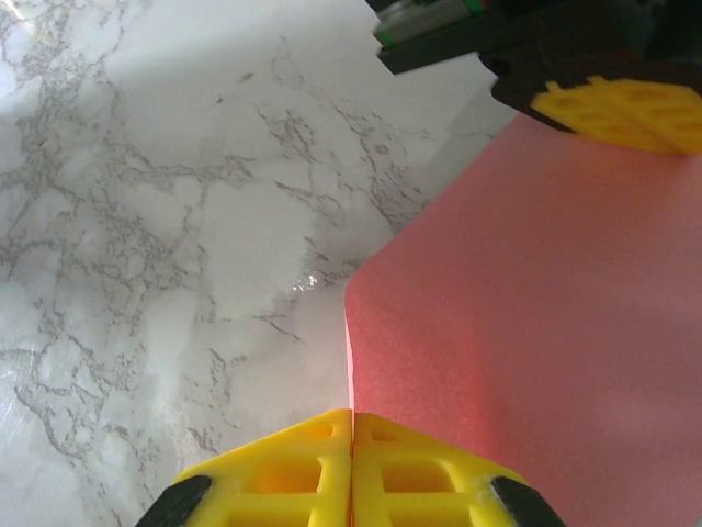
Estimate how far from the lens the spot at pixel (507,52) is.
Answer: Approximately 9.6 centimetres.
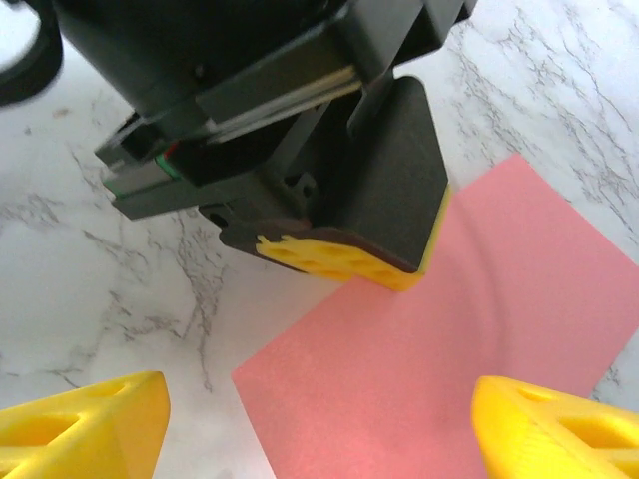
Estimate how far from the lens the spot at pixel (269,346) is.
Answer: Approximately 14.7 centimetres.
